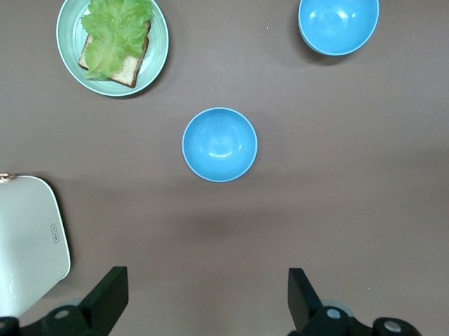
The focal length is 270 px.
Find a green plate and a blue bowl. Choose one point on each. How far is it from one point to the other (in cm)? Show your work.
Green plate: pixel (71, 33), depth ≈ 49.0 cm
Blue bowl: pixel (219, 138), depth ≈ 52.0 cm
Offset in the image plane ≈ 32.8 cm
Depth offset = 52.0 − 49.0 = 3.0 cm
Straight-line distance = √(offset in the image plane² + depth offset²) = √(32.8² + 3.0²) = 32.9 cm
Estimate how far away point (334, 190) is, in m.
0.553
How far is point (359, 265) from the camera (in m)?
0.583
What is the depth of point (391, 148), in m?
0.538
